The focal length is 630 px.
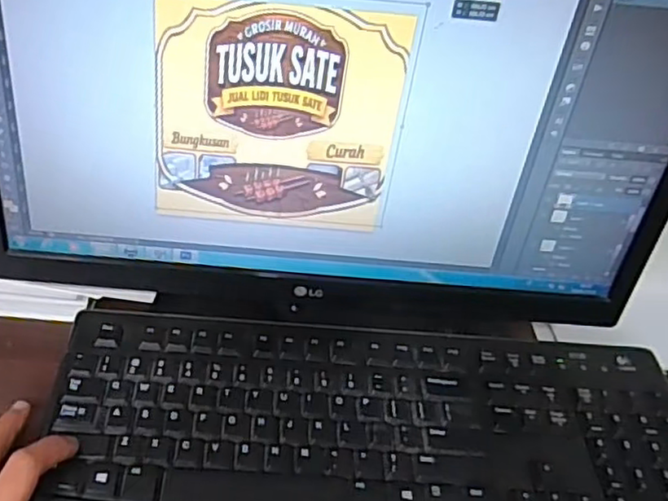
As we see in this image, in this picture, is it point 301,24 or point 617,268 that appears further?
point 617,268

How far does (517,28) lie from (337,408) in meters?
0.267

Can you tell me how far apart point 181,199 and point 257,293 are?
157 mm

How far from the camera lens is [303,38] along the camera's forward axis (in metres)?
0.339

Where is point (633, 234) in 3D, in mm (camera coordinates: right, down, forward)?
(190, -13, 432)

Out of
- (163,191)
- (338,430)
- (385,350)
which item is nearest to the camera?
(163,191)

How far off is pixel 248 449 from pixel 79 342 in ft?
0.479

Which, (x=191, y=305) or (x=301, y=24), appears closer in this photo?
(x=301, y=24)

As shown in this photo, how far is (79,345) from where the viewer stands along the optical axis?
44.6 cm

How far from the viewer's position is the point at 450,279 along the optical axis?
17.70 inches

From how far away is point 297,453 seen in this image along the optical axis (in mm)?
420

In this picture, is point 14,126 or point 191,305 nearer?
point 14,126

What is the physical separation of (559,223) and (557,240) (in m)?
0.014

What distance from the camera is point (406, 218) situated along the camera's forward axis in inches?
16.27

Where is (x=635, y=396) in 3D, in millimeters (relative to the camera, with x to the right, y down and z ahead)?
(212, 101, 491)

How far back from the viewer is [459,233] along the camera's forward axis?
1.392 ft

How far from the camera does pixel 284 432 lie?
42.8 cm

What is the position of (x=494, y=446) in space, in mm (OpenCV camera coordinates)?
(103, 127, 446)

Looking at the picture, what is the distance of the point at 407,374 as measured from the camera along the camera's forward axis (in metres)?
0.473

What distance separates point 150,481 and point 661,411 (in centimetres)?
35.6

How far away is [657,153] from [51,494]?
41.6cm

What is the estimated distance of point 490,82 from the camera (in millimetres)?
362

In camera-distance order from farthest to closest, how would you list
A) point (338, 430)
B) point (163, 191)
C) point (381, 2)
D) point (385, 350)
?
point (385, 350) > point (338, 430) > point (163, 191) > point (381, 2)
